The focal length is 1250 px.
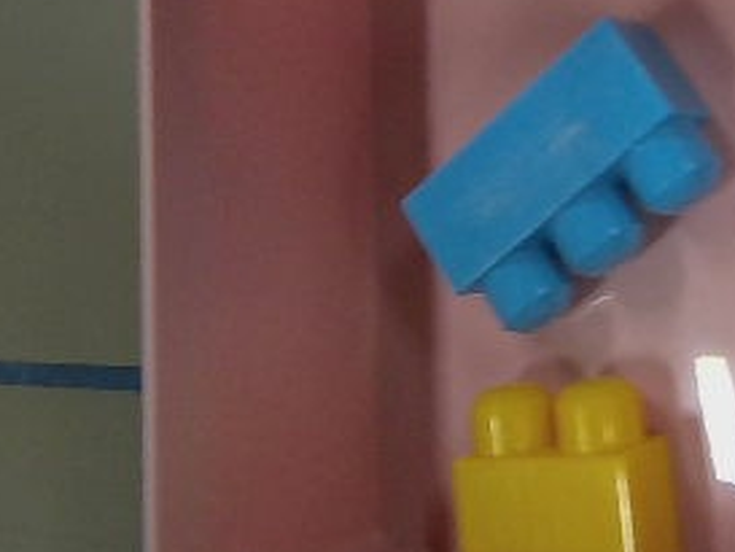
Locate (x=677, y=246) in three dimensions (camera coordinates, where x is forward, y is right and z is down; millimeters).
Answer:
(394, 99, -9)

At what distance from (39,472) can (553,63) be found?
0.312 meters

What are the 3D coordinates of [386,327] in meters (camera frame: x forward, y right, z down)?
(0.461, 0.007, 0.018)

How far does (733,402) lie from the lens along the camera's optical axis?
0.387 m

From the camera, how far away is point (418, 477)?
457 millimetres

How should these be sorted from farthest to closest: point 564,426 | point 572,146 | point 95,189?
point 95,189
point 564,426
point 572,146

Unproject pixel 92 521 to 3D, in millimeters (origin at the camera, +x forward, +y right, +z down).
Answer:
(572, -115, 103)

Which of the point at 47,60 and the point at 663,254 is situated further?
the point at 47,60

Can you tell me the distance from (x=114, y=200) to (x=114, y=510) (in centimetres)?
13.1

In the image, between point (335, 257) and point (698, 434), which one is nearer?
point (698, 434)

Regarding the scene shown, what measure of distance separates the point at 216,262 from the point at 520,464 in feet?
0.379

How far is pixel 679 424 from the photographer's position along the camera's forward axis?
1.309 ft

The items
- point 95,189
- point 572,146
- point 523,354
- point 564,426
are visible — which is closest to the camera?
point 572,146

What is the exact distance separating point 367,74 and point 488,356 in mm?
112

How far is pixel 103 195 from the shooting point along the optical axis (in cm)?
55.4

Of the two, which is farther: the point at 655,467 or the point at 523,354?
the point at 523,354

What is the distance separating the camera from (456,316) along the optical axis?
44.5 centimetres

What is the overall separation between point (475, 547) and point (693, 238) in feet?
0.403

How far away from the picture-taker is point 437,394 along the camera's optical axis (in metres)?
0.452

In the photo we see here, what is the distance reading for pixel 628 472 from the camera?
0.383m

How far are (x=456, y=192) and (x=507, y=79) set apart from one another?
2.05 inches

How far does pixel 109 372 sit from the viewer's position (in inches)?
22.03

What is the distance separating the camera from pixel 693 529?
39.9 centimetres
